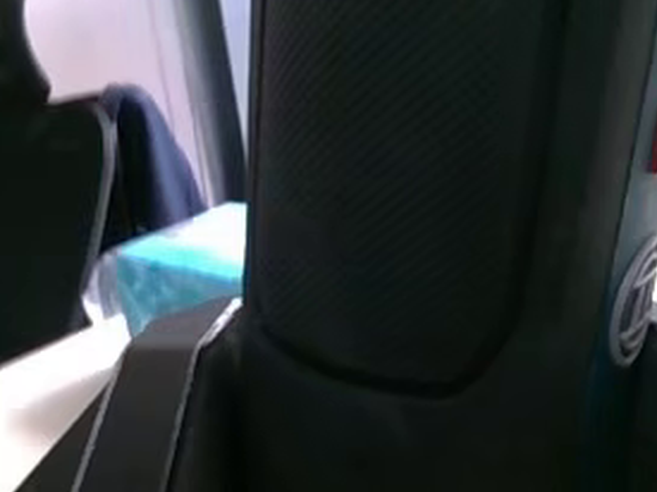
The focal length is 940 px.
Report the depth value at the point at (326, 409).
around 7.5 centimeters
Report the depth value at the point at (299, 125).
around 7.1 centimeters
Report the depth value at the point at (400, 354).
around 7.2 centimeters
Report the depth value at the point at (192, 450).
around 7.0 centimeters
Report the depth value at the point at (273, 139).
around 7.3 centimeters
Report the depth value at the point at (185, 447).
around 7.0 centimeters
